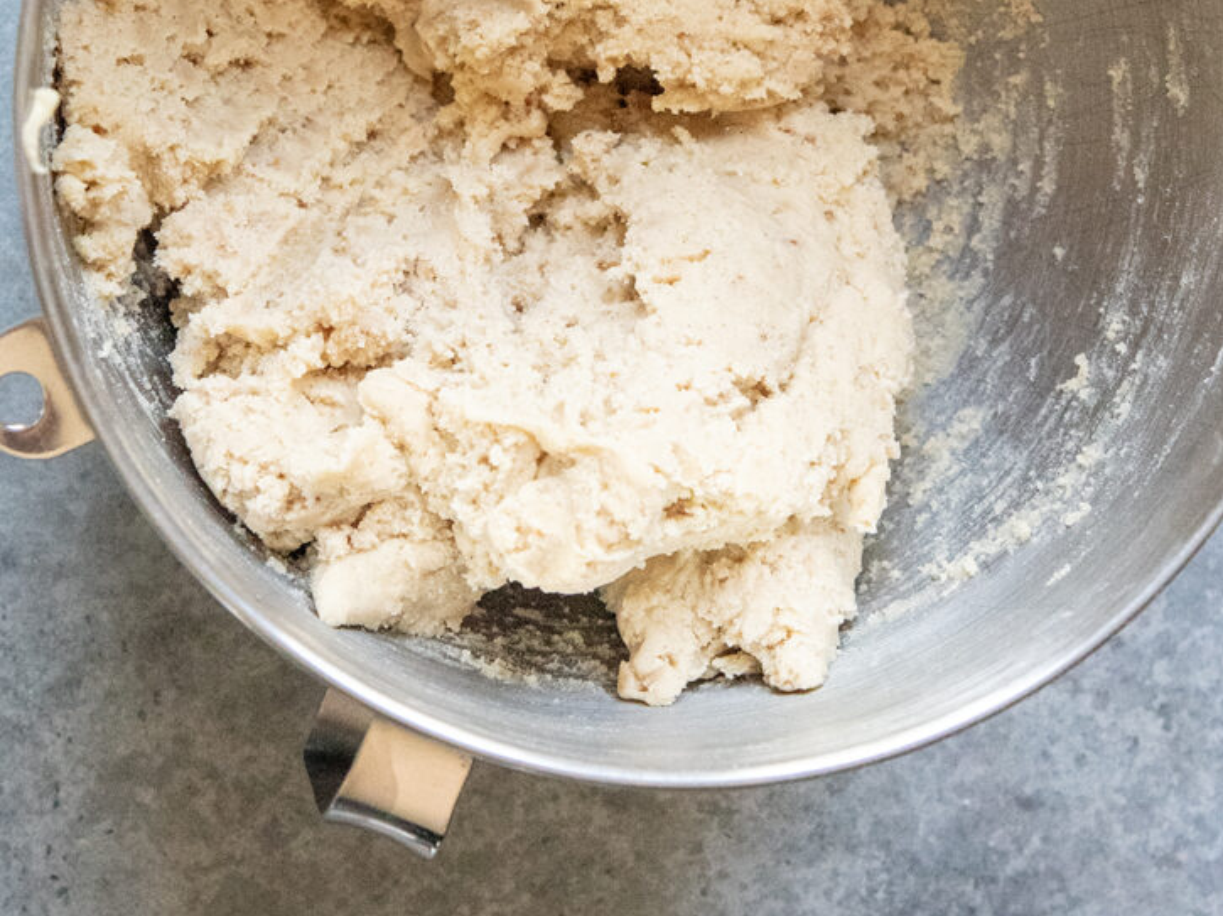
Distance between the brown sugar dough seen at (547, 137) and the bowl handle seen at (382, 773) please
[a] 12 cm
[b] 3 cm
[c] 6 cm
[d] 23 cm
[a] 12 cm
Can you tell how far the brown sugar dough seen at (547, 137) is from the camera?
[a] 43 cm
[b] 71 cm
[a] 43 cm
